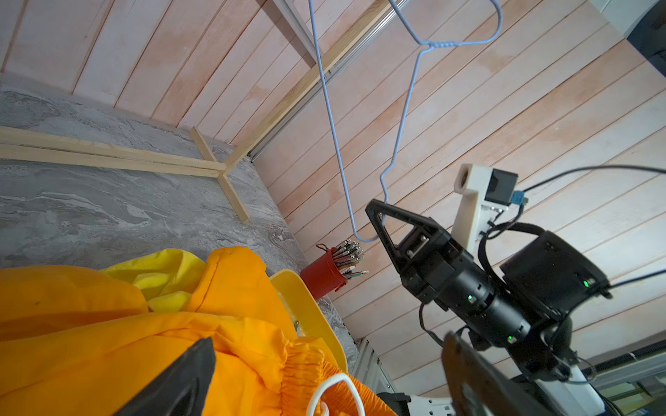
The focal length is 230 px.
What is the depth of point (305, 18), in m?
0.578
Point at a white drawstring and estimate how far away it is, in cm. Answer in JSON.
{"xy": [341, 377], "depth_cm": 19.7}
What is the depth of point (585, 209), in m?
0.574
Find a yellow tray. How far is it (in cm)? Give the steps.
Position in the image: (297, 298)
Edge pixels: (300, 329), (323, 315)
Span in the image = √((323 − 300)² + (329 − 315)²) = 27 px
Actual span ≈ 6.2 cm
Distance = focal length × actual span / span in the image = 230 × 6.2 / 27 = 52.8 cm
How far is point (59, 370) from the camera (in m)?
0.130
